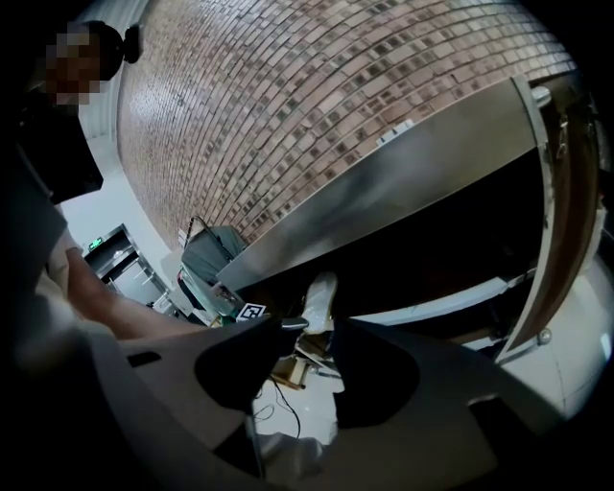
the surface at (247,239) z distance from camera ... 1088 millimetres
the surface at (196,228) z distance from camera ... 894 millimetres
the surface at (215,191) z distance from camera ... 945 millimetres
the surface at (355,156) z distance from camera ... 541 millimetres
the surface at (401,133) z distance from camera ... 102 millimetres
